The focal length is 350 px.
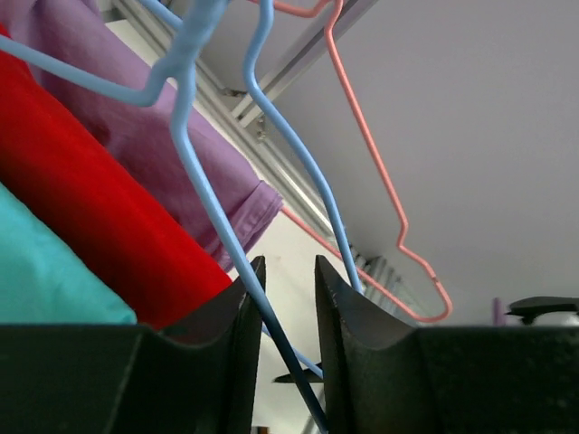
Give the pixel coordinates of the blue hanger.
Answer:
[217,226]

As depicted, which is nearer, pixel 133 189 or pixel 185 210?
pixel 133 189

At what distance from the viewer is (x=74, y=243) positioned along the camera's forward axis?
7.61 inches

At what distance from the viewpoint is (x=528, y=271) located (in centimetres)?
71.9

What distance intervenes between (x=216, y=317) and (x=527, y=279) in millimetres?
834

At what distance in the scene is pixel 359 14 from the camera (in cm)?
48.1

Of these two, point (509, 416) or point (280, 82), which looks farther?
point (280, 82)

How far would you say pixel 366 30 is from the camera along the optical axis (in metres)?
0.566

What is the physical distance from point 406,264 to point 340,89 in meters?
0.434

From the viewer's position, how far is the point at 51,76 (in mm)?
251

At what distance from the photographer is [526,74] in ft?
1.700

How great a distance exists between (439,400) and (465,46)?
61.8cm

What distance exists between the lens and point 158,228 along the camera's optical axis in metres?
0.199

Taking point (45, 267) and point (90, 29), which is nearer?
point (45, 267)

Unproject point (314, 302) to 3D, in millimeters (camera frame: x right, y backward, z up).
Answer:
(40, -665, -164)

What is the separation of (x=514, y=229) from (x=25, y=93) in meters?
0.754

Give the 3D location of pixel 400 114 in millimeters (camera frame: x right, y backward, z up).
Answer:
(191, -627, 180)

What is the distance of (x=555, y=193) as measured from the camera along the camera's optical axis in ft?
1.980
